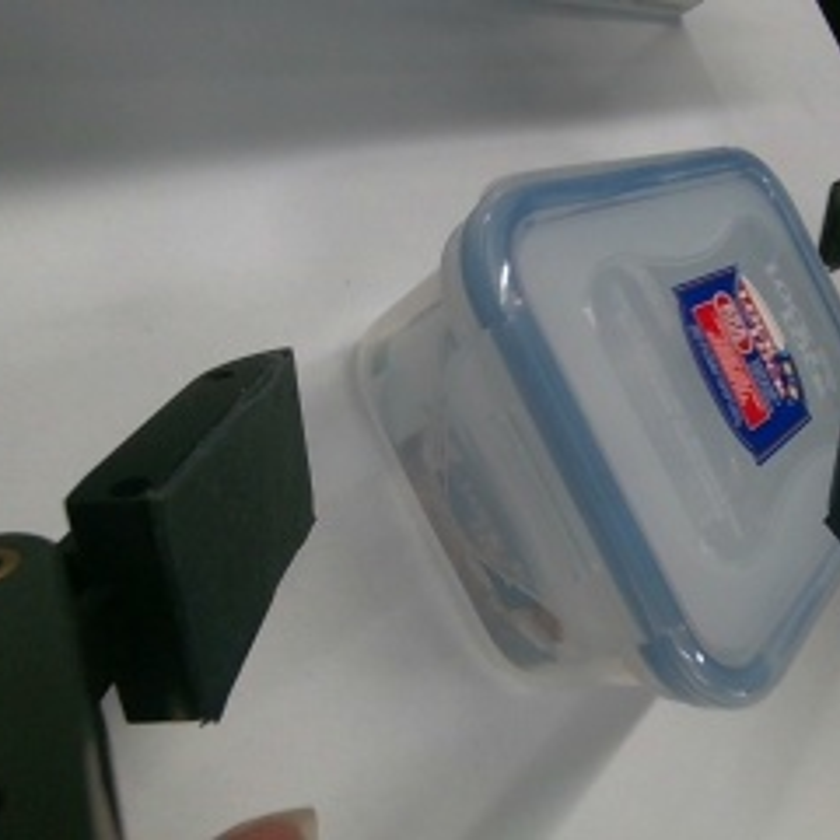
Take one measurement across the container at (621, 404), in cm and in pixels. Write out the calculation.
True size: about 9.1 cm
Opposite edges: (516, 177), (771, 687)
Size in pixels = sqrt((771 - 516)^2 + (687 - 177)^2) = 570 px
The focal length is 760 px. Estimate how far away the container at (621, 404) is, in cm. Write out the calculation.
Distance = focal length * true size / size in pixels = 760 * 9.1 / 570 = 12.1 cm
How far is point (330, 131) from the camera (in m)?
0.166
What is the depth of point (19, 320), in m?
0.112
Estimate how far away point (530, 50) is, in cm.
23.3
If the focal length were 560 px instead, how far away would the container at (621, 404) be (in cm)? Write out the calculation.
Distance = focal length * true size / size in pixels = 560 * 9.1 / 570 = 8.9 cm
